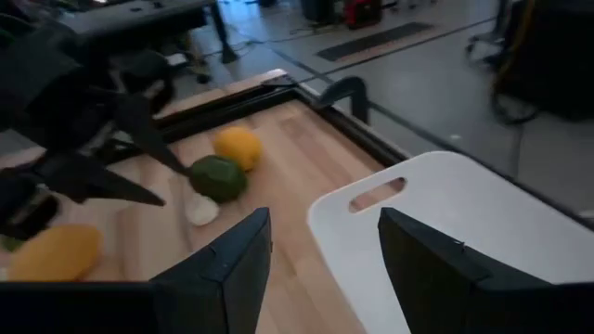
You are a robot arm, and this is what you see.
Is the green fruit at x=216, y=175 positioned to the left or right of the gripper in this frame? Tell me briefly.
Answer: With respect to the fingers, the green fruit at x=216, y=175 is located on the left.
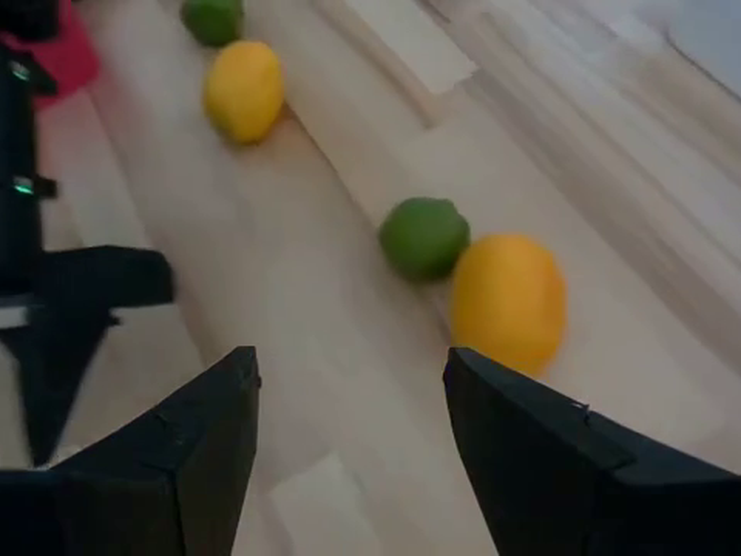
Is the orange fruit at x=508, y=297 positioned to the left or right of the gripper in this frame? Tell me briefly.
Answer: With respect to the fingers, the orange fruit at x=508, y=297 is located on the right.
